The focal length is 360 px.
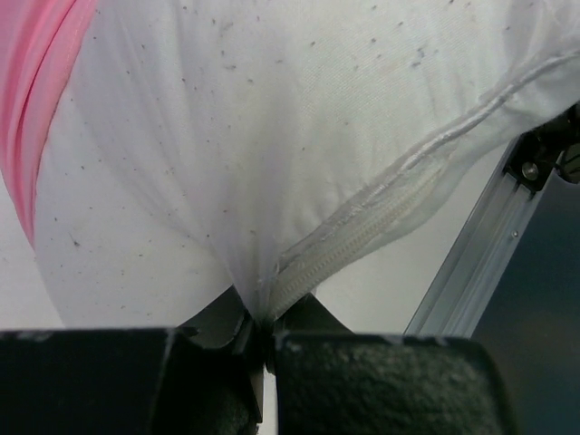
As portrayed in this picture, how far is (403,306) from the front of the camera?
0.487 m

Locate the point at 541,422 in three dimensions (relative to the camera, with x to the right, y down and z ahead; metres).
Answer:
(0.361, 0.287, 0.503)

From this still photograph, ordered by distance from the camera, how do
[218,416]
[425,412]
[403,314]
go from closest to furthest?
1. [425,412]
2. [218,416]
3. [403,314]

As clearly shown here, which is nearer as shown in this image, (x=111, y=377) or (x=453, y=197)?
(x=111, y=377)

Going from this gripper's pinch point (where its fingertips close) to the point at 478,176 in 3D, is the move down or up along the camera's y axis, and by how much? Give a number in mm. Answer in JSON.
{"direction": "up", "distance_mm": 87}

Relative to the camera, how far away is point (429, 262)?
50.4cm

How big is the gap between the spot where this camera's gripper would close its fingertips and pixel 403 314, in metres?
0.389

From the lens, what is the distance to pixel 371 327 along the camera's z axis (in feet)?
1.551

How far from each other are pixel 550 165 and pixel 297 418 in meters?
0.689

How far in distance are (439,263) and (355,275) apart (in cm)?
12.9

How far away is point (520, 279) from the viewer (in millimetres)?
532

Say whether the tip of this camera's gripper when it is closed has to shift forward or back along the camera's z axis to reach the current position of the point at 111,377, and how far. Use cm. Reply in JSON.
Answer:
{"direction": "back", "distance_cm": 11.9}

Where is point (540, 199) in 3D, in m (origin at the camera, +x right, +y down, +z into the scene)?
(0.401, -0.035, 0.560)

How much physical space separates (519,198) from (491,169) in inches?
2.58

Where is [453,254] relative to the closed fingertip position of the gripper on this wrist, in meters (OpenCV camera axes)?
(0.245, 0.030, 0.365)

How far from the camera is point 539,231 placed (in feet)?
1.808

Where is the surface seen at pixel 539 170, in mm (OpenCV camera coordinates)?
(400, -81, 560)

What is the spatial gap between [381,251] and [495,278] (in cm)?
18.5

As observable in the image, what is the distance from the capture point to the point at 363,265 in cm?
48.3

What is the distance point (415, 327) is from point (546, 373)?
8.64 inches

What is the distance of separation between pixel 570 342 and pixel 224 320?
25.49 inches

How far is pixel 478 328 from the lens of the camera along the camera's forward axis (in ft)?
1.659

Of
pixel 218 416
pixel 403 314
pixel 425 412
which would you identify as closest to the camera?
pixel 425 412

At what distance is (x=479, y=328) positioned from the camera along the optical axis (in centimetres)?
50.6

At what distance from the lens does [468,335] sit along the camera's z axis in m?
0.501

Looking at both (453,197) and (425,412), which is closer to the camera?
(425,412)
